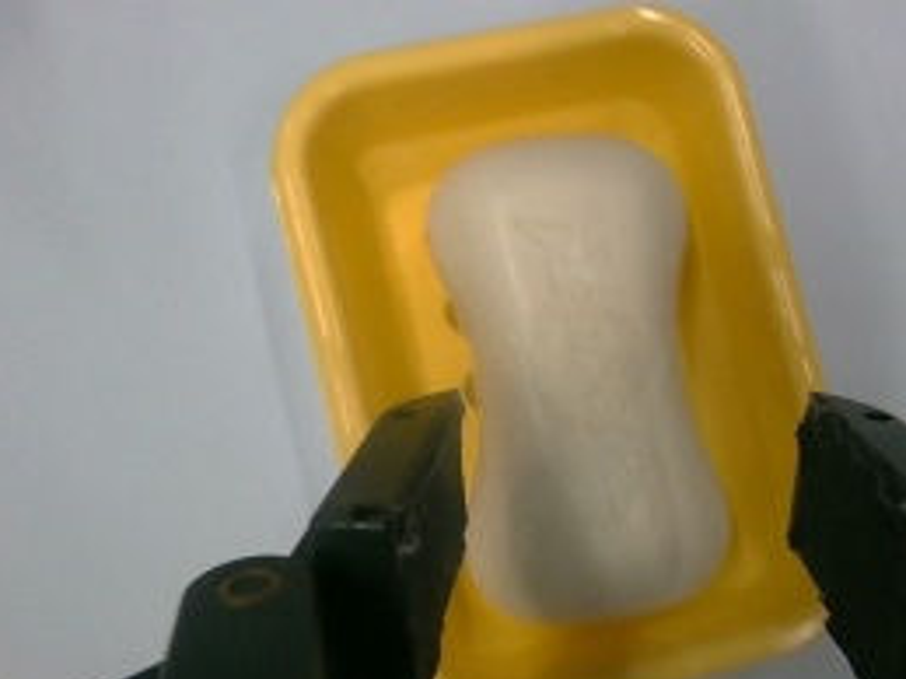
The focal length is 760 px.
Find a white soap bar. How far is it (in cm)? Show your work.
Position in the image: (599, 533)
Opposite edges: (550, 142), (608, 618)
Size in pixels = sqrt((608 - 550)^2 + (618 - 142)^2) = 480 px
Physical size ≈ 8.7 cm
Distance = focal length * physical size / size in pixels = 760 * 8.7 / 480 = 13.8 cm
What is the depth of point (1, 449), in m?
0.16
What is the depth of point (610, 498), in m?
0.14
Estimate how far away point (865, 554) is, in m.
0.08
